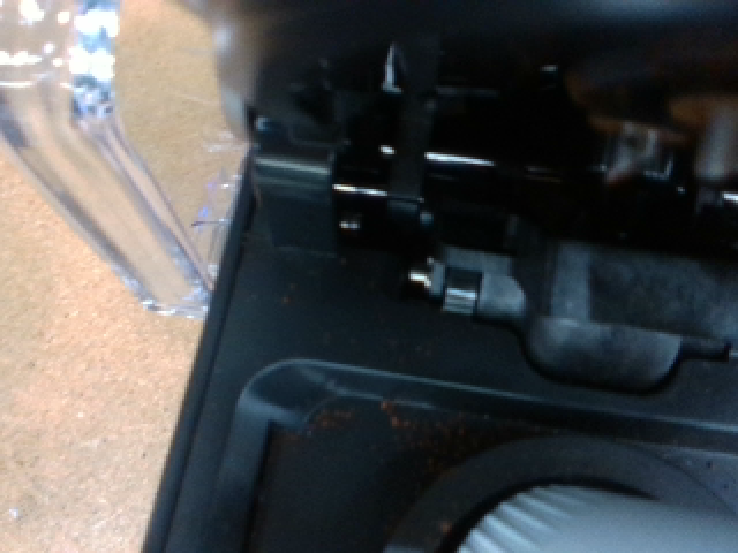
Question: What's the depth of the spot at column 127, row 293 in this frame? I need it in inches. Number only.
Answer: 15.5

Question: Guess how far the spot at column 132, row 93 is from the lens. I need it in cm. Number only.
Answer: 44.3

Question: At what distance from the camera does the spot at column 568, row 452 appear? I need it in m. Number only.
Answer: 0.101

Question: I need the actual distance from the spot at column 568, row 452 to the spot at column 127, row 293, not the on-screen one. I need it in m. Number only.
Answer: 0.338

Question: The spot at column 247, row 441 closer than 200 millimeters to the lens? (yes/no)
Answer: yes

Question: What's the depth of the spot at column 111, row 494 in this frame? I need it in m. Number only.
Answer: 0.354

